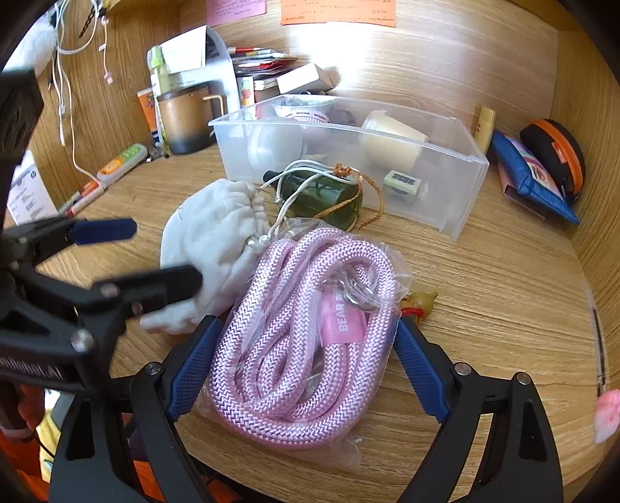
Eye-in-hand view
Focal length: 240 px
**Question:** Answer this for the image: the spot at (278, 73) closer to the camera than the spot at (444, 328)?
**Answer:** no

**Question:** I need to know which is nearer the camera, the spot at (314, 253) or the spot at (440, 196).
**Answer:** spot at (314, 253)

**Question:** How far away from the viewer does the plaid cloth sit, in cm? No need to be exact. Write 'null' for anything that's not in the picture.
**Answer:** null

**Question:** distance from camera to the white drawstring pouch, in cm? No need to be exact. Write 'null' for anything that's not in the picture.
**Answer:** 11

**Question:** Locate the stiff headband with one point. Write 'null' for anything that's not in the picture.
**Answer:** null

